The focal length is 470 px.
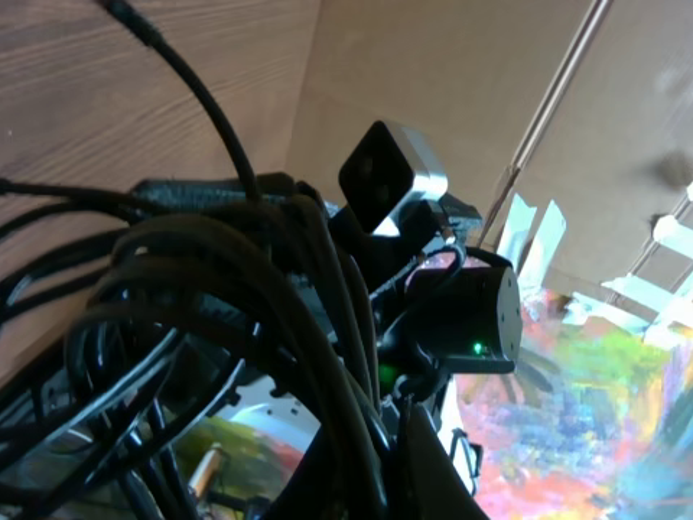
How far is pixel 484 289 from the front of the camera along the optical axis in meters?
0.261

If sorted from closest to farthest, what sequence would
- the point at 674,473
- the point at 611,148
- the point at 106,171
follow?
the point at 106,171, the point at 611,148, the point at 674,473

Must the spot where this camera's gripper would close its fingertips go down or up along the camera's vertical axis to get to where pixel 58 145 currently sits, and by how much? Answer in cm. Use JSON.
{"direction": "up", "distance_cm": 12.2}

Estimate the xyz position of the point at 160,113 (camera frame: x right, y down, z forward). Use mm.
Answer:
(-187, -149, 492)

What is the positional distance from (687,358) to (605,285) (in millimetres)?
279

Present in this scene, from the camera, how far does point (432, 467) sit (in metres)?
0.066

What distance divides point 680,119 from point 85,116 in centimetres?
86.2

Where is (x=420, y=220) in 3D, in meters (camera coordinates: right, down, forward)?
(0.034, -0.018, 0.210)

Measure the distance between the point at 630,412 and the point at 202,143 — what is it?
1.150 metres

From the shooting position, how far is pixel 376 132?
0.221 metres

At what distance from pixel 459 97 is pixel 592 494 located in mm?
1202

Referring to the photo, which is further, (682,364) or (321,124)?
(682,364)

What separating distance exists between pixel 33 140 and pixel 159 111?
152 millimetres

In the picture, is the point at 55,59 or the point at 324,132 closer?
the point at 55,59

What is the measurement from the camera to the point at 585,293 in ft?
3.185

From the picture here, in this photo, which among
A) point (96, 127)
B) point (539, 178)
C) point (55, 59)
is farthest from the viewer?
point (539, 178)

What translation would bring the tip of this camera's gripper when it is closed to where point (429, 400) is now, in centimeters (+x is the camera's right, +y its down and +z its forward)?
(5.5, 7.1, 25.1)

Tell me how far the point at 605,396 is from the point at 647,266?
15.18 inches

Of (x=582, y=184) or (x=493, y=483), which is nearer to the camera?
(x=582, y=184)

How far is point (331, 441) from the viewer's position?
74 millimetres

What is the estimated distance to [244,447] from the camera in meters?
1.552

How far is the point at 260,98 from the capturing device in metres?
0.724

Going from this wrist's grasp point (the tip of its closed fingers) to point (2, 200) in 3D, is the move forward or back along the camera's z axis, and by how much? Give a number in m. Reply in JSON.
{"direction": "forward", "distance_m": 0.255}

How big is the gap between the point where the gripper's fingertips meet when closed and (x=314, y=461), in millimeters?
30

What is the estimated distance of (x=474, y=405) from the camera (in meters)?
1.244

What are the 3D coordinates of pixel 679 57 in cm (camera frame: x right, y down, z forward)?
(53.3, -32.6, 70.4)

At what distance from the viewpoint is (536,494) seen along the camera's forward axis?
4.505 ft
